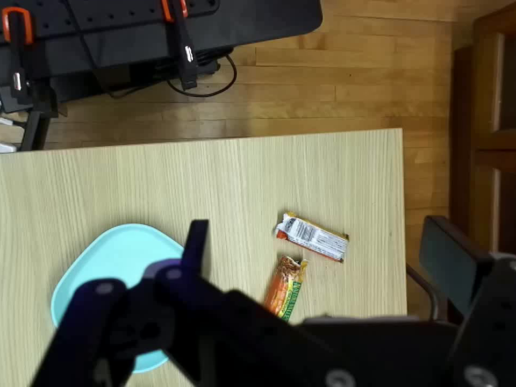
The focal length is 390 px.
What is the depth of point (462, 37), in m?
1.49
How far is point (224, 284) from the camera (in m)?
0.59
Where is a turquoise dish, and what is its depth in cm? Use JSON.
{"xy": [109, 263], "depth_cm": 54.3}
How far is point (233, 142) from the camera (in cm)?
57.3
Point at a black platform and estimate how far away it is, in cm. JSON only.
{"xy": [109, 32], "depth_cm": 49.7}
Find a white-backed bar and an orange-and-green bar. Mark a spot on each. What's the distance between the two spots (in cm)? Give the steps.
White-backed bar: at (314, 237), depth ≈ 59.4 cm
Orange-and-green bar: at (283, 291), depth ≈ 58.9 cm
Offset across the image ≈ 9.2 cm
Depth offset = 59.4 - 58.9 = 0.5 cm
Total distance = √(offset across the image² + depth offset²) = √(9.2² + 0.5²) = 9.2 cm
